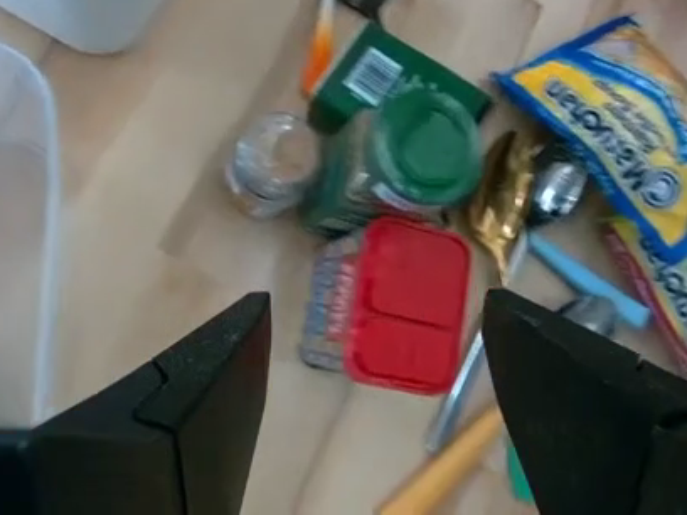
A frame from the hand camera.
Should a rope on the white bin located at [93, 9] be pulled rightwards to centre it in the frame?
yes
Suppose I mirror this picture across its vertical axis. Would the white bin located at [93, 9] then appear on the right or left?
right
